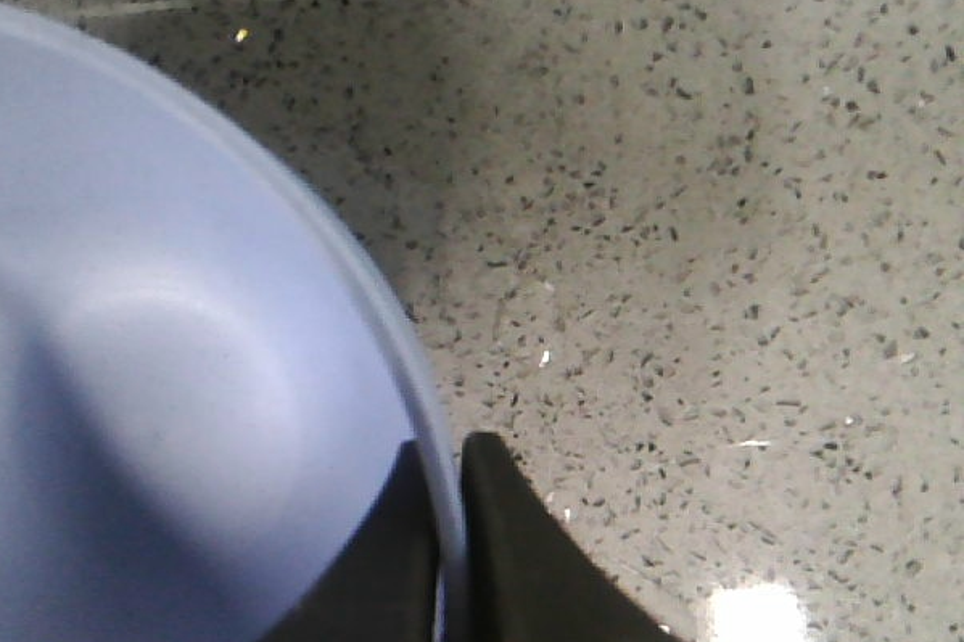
### How far does the arm still need to advance before the fingertips are even with the periwinkle bowl at [129, 364] (cm)?
About 3.3 centimeters.

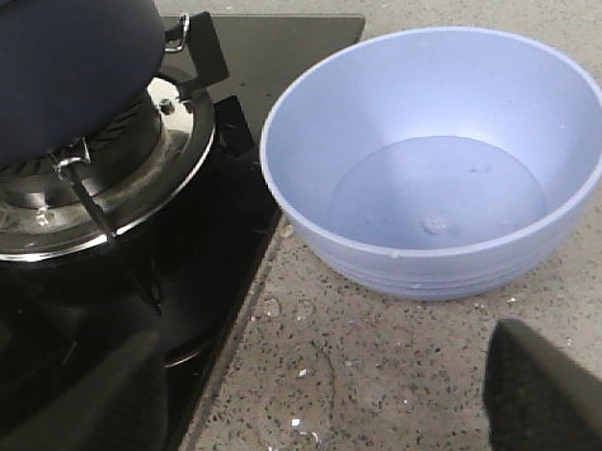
### How far does the arm still need to advance before the fingertips are even with the periwinkle bowl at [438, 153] (cm)?
About 22.4 centimeters.

